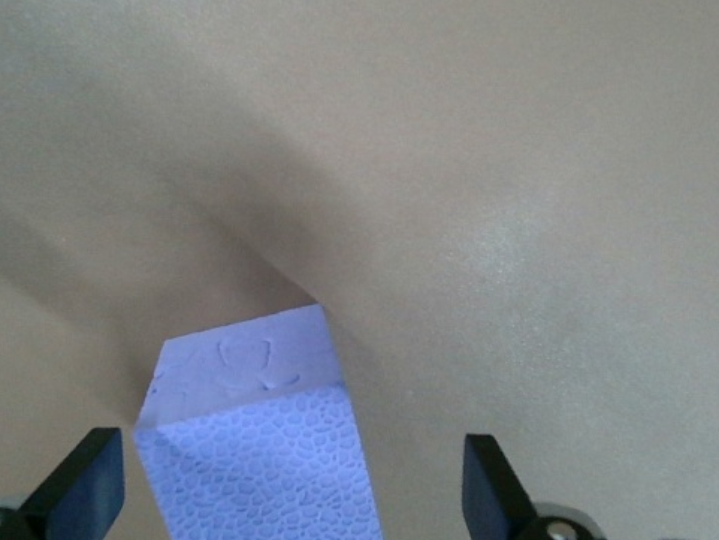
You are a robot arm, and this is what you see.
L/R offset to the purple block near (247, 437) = Left: 12 millimetres.
